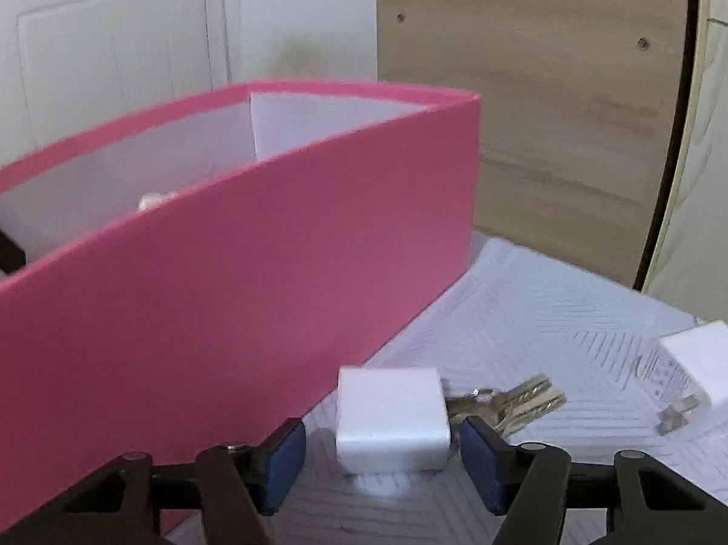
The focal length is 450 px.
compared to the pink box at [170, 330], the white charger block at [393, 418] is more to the right in this shot.
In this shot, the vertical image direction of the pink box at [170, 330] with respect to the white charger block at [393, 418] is up.
